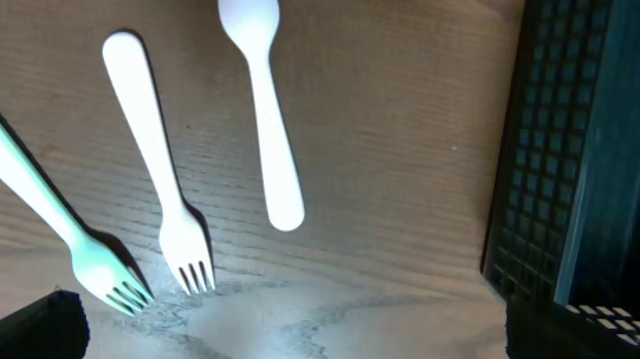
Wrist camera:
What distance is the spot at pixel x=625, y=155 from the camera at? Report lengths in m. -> 0.306 m
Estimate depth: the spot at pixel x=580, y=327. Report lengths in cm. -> 7.7 cm
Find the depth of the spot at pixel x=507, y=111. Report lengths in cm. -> 29.2 cm
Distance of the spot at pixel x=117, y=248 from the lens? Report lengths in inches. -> 10.4 in
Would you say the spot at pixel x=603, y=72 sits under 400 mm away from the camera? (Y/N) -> Y
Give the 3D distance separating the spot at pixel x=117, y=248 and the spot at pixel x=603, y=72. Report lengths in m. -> 0.274 m
